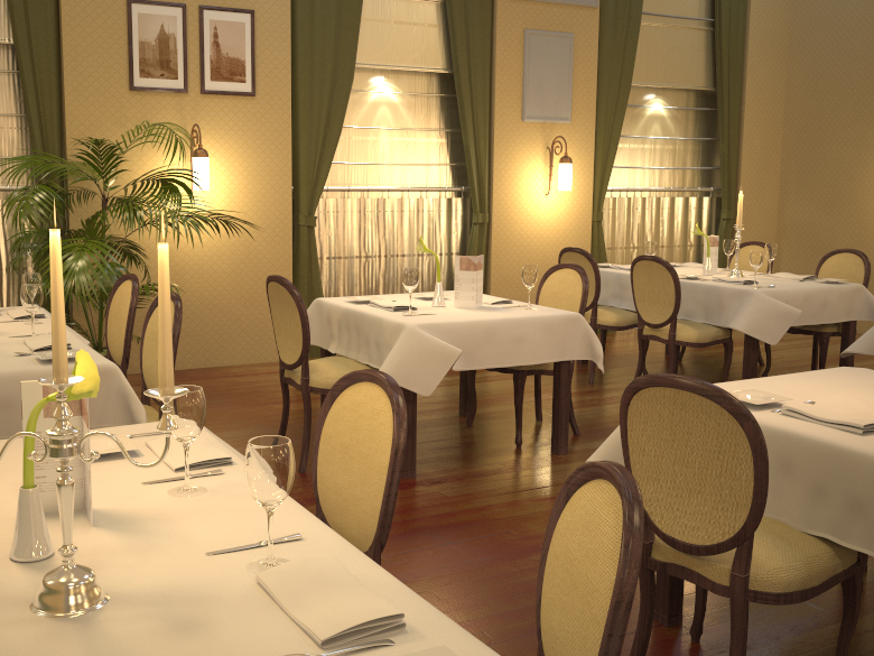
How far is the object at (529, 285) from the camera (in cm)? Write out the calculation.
Opposite edges: (529, 264), (529, 309)
True size ≈ 23.6 cm
Size in the image = 309 - 264 = 45 px
Focal length ≈ 990 px
Depth = focal length · true size / size in the image = 990 · 23.6 / 45 = 519.2 cm
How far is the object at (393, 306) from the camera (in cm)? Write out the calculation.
Opposite edges: (368, 304), (416, 310)
True size ≈ 25.6 cm
Size in the image = √((416 - 368)² + (310 - 304)²) = 48 px
Depth = focal length · true size / size in the image = 990 · 25.6 / 48 = 528.0 cm
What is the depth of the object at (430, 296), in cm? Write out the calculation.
Opposite edges: (416, 293), (452, 291)
True size ≈ 20.1 cm
Size in the image = √((452 - 416)² + (293 - 291)²) = 36 px
Depth = focal length · true size / size in the image = 990 · 20.1 / 36 = 552.8 cm
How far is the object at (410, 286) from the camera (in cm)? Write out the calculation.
Opposite edges: (410, 265), (410, 315)
True size ≈ 25.1 cm
Size in the image = 315 - 265 = 50 px
Depth = focal length · true size / size in the image = 990 · 25.1 / 50 = 497.0 cm
